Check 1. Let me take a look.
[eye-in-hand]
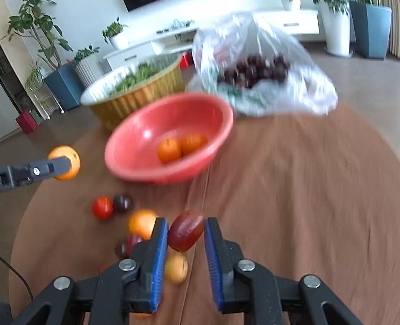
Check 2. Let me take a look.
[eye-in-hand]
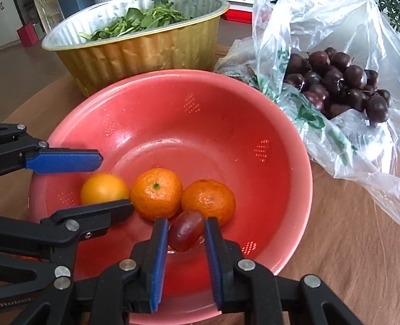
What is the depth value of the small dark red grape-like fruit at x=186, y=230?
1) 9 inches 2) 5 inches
2
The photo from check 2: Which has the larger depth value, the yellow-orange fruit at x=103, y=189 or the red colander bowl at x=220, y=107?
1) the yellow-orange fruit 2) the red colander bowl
2
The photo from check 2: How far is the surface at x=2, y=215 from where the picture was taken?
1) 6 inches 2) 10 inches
1
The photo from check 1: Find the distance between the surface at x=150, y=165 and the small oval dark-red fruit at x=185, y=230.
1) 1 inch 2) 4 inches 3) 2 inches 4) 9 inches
4
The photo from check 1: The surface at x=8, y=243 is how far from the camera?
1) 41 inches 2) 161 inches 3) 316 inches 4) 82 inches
1
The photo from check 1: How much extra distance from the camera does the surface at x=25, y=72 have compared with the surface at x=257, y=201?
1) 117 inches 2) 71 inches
2
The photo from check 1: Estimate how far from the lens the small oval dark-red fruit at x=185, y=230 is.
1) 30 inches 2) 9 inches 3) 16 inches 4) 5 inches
4
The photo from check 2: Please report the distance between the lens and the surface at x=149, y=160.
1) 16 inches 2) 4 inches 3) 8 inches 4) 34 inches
3
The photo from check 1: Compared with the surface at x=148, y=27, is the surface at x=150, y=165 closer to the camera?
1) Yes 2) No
1
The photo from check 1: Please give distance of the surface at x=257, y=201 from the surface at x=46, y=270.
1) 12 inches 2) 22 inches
1
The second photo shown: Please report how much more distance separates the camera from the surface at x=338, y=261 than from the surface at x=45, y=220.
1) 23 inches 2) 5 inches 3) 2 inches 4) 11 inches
3
